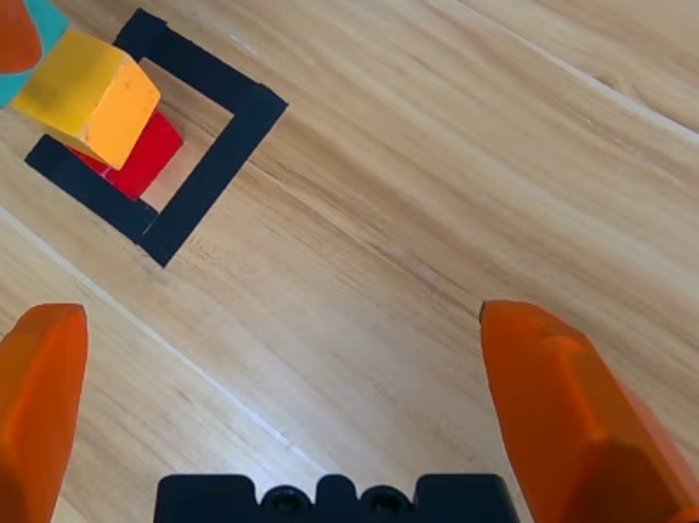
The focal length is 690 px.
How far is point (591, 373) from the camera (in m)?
0.111
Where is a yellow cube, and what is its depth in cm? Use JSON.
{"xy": [89, 91], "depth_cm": 27.3}
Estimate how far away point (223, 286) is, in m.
0.333
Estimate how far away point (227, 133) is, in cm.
34.5
